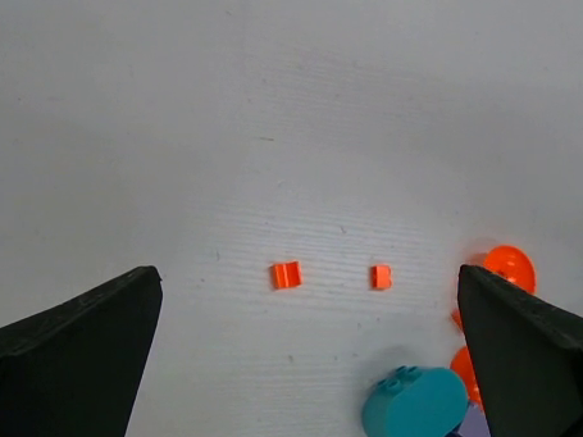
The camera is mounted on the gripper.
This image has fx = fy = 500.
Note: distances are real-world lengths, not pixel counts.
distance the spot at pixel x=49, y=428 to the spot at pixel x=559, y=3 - 54.6 cm
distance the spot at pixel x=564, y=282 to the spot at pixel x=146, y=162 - 33.1 cm
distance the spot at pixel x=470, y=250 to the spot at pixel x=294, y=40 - 20.7 cm
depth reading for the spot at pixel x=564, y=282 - 39.0 cm
